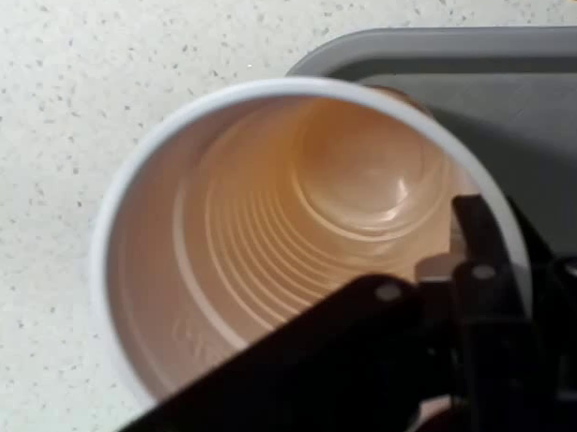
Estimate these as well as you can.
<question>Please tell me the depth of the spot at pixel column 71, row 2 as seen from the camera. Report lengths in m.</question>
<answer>0.306</answer>
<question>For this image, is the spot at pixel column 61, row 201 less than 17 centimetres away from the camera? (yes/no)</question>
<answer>No</answer>
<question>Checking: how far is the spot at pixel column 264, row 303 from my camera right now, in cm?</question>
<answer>21.4</answer>
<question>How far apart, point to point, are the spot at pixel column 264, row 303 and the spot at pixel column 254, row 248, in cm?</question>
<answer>1.8</answer>
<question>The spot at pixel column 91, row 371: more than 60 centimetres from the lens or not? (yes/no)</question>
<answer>No</answer>
